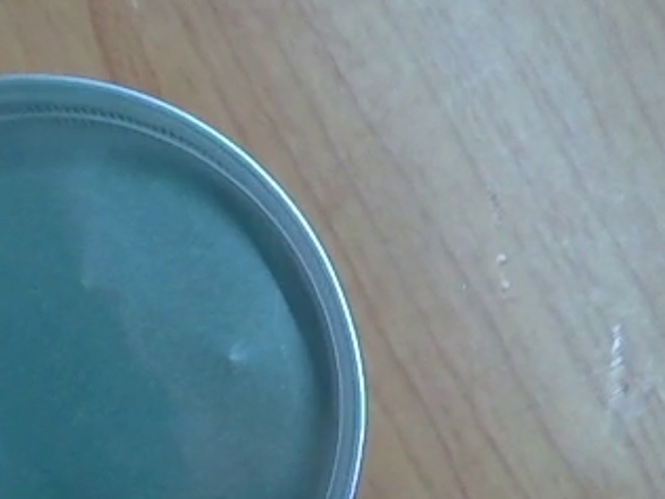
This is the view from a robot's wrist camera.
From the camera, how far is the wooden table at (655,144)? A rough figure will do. About 5 inches
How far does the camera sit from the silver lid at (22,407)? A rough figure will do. About 4 inches
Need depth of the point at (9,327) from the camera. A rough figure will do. About 4 inches
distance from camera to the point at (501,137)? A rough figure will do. About 5 inches
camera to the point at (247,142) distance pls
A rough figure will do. About 5 inches
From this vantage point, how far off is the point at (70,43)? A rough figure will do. About 5 inches
